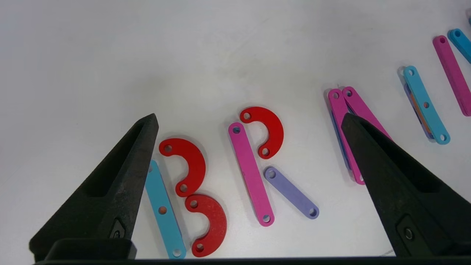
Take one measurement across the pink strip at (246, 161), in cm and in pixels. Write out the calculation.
True size ≈ 13.1 cm
Endpoints: (233, 122), (268, 225)
Apparent size = √((268 − 233)² + (225 − 122)²) = 109 px
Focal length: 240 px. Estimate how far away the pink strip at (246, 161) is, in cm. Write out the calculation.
Depth = focal length × true size ÷ apparent size = 240 × 13.1 ÷ 109 = 28.8 cm
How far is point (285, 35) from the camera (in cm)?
32.6
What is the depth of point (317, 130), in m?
0.316
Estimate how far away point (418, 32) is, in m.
0.354
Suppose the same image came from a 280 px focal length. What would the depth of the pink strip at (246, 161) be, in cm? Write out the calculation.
Depth = focal length × true size ÷ apparent size = 280 × 13.1 ÷ 109 = 33.7 cm
